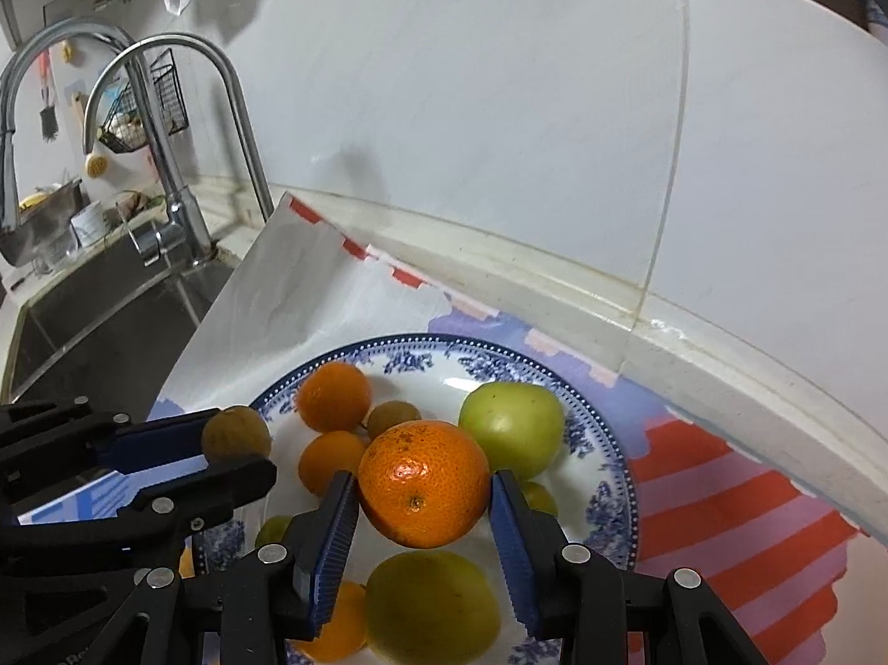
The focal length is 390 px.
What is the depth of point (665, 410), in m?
0.19
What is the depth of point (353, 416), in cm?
19.7
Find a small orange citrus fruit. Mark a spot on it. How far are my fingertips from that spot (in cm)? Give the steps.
Where the fingertips would meet: pixel (426, 482), depth ~ 12.9 cm
Small orange citrus fruit: pixel (334, 395), depth ~ 19.4 cm
Ahead = object depth - fingertip depth = 19.4 - 12.9 = 6.5 cm
Right of the fingertips ~ -4.6 cm
Down from the fingertips ~ -2.7 cm
Distance = sqrt(ahead**2 + right**2 + down**2) = sqrt(6.5**2 + (-4.6)**2 + (-2.7)**2) = 8.4 cm
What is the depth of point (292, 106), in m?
0.28
